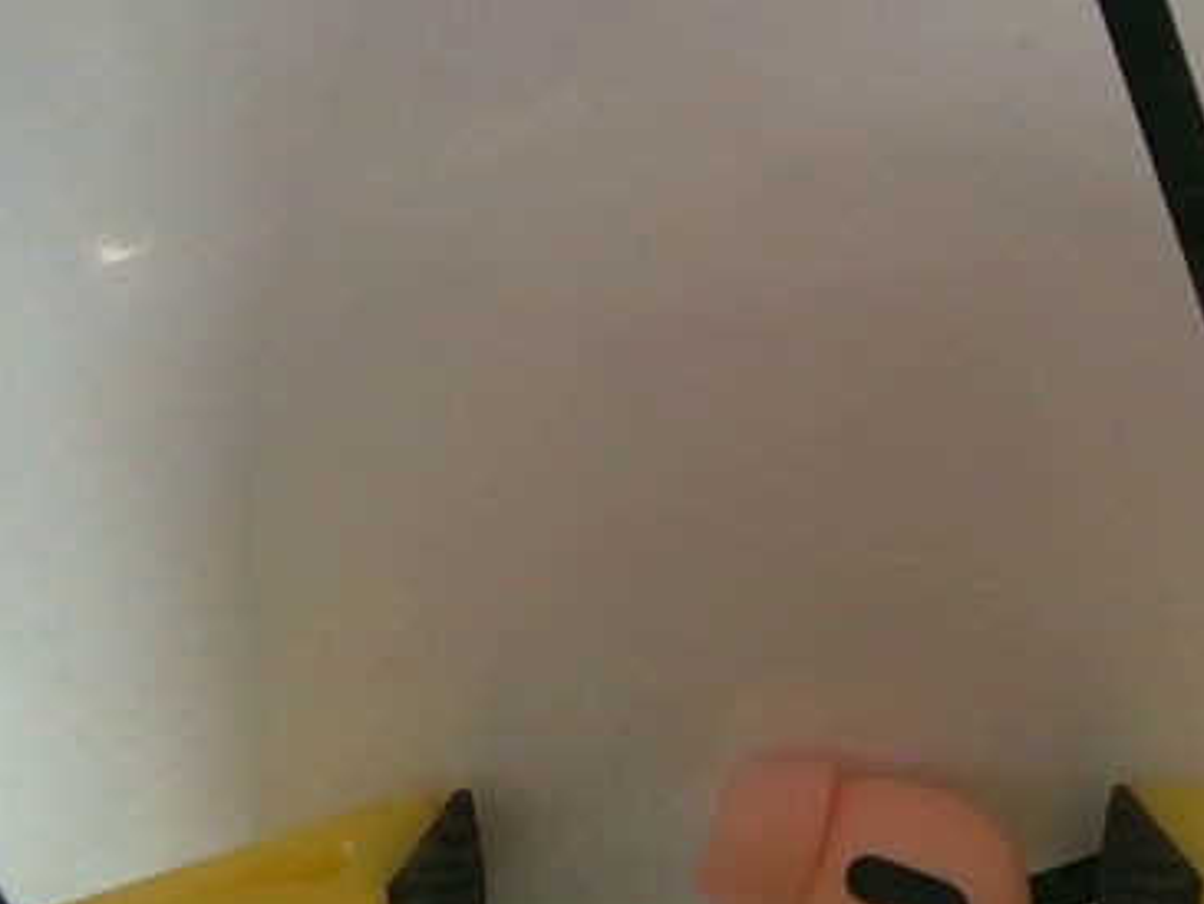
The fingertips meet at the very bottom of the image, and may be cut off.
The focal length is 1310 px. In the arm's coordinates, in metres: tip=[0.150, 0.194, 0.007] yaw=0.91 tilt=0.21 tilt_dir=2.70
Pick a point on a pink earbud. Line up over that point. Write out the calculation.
Pink earbud: at (882, 885)
Spot straight below the gripper: (789, 860)
Offset right in the image ≈ 0.006 m
Offset up in the image ≈ 0.004 m
Image right, in the arm's axes = (cos(yaw), sin(yaw)) = (cos(0.91), sin(0.91)) = (0.614, 0.790)
Image up, in the arm's axes = (-sin(yaw), cos(yaw)) = (-0.790, 0.614)
Move = offset right · image right + offset up · image up = 0.006 · (0.614, 0.790) + 0.004 · (-0.790, 0.614) = (0.001, 0.007) m
New position = tip + move = (0.150, 0.194) + (0.001, 0.007) = (0.151, 0.201) m
Length of the move = √(0.001² + 0.007²) = 0.007 m
Lined up before moving (within 0.02 m)? 0.007 < 0.02, so yes
